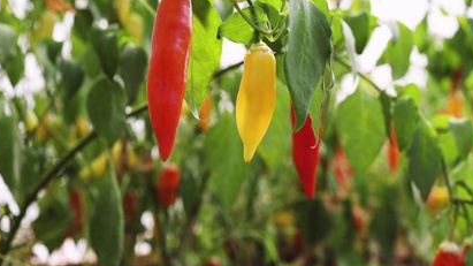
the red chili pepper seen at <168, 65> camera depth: 30.6 inches.
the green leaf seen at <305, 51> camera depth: 30.5 inches.
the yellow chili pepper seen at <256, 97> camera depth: 31.3 inches.
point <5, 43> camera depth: 41.3 inches.
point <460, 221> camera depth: 43.5 inches.
